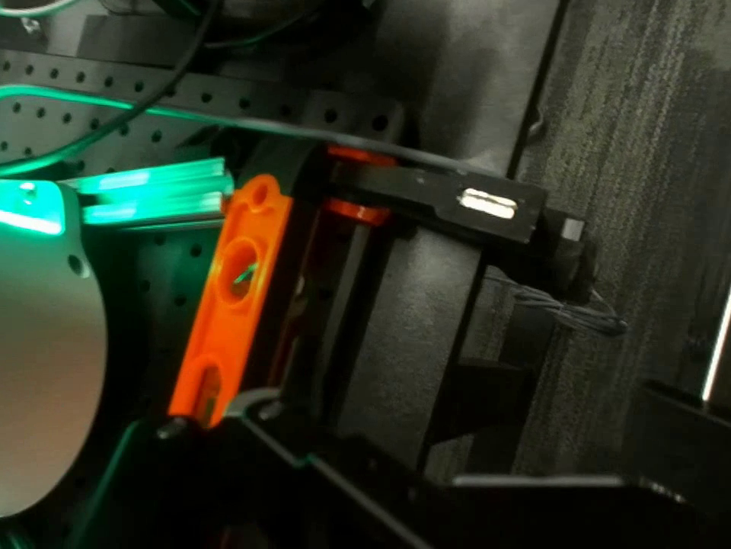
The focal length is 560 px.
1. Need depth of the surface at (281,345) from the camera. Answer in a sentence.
The estimated depth of the surface at (281,345) from the camera is 22.5 centimeters.
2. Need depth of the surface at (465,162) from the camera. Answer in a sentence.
The estimated depth of the surface at (465,162) from the camera is 23.1 centimeters.
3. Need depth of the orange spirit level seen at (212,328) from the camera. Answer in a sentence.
The estimated depth of the orange spirit level seen at (212,328) from the camera is 23.5 centimeters.
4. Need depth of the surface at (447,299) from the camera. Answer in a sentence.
The estimated depth of the surface at (447,299) from the camera is 22.6 centimeters.
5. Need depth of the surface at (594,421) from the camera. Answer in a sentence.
The estimated depth of the surface at (594,421) from the camera is 93.0 centimeters.
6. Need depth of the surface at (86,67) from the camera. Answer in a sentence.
The estimated depth of the surface at (86,67) from the camera is 33.0 centimeters.
